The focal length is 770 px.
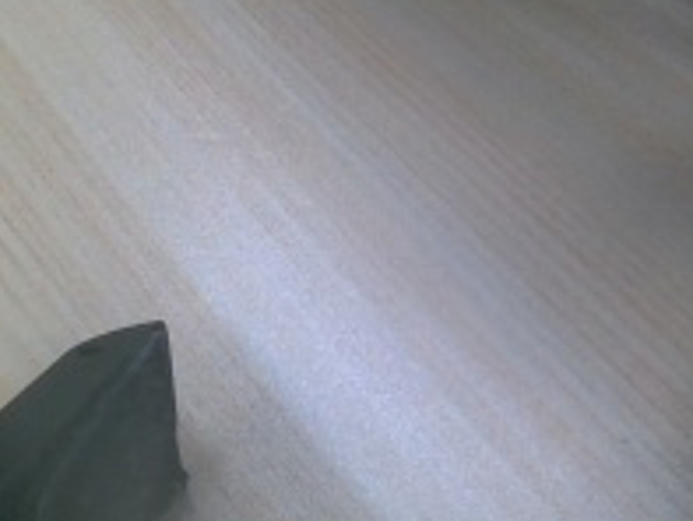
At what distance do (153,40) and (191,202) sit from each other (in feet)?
0.13

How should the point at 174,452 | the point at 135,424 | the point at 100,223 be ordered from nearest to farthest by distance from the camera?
the point at 135,424, the point at 174,452, the point at 100,223

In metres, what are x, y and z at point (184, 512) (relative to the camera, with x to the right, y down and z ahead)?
(-0.021, 0.033, 0.101)

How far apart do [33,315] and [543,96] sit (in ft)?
0.30

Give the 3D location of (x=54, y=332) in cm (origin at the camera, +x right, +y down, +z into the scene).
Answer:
(-4.3, 1.1, 11.7)

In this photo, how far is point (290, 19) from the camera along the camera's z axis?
0.15 m

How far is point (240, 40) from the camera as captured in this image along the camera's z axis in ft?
0.49

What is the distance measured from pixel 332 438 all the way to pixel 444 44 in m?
0.08

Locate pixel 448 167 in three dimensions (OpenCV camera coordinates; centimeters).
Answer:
(1.7, -1.5, 12.8)

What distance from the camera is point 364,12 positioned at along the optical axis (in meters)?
0.15

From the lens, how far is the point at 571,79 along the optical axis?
136 millimetres

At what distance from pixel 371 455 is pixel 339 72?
0.07 m

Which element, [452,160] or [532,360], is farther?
[452,160]

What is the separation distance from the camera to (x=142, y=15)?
0.508ft

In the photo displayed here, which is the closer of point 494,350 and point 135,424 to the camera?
point 135,424

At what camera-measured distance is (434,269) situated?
4.64 inches

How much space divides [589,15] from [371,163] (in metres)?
0.05

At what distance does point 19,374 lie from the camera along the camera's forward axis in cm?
11.4

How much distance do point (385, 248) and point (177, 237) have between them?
33mm

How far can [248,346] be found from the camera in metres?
0.11

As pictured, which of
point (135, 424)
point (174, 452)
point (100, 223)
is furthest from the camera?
point (100, 223)

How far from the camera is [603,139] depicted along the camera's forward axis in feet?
0.42
